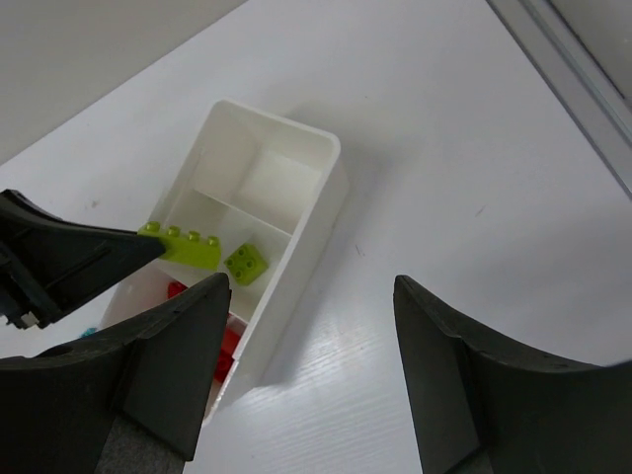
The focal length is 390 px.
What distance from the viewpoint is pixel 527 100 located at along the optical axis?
371 mm

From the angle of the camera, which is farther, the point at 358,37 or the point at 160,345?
the point at 358,37

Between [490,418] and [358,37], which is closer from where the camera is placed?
[490,418]

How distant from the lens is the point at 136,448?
0.08 m

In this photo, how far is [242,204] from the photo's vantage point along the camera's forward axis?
0.44 m

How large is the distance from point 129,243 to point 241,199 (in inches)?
6.47

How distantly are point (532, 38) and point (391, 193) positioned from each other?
213 millimetres

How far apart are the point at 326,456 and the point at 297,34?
0.46 metres

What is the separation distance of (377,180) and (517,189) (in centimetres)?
13.3

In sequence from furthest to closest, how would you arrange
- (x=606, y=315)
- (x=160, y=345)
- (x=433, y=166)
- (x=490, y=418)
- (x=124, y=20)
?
1. (x=124, y=20)
2. (x=433, y=166)
3. (x=606, y=315)
4. (x=160, y=345)
5. (x=490, y=418)

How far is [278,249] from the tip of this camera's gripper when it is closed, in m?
0.27

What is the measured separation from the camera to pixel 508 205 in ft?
1.18

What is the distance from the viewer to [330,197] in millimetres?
349

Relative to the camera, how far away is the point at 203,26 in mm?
502

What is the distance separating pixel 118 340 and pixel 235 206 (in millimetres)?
362

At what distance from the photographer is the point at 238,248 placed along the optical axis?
0.40 m

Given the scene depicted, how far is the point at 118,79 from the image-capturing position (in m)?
0.52

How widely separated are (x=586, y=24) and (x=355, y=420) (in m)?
0.45

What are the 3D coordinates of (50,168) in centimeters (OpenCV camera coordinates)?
(-38.7, -9.3, 54.1)

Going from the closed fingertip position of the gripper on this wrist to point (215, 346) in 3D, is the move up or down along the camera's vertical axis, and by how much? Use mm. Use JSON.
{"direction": "down", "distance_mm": 19}

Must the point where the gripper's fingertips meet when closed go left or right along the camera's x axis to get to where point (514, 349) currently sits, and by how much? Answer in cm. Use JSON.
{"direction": "right", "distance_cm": 4.5}

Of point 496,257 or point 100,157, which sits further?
point 100,157

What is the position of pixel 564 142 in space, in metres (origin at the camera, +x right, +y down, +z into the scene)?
(0.221, -0.085, 0.354)

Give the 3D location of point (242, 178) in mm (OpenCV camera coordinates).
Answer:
(-93, -63, 440)

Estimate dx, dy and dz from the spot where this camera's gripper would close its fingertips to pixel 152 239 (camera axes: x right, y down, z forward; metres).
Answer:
(-0.126, -0.015, 0.146)

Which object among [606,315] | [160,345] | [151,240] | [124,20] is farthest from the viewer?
[124,20]

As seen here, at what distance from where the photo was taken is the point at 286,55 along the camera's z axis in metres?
0.46
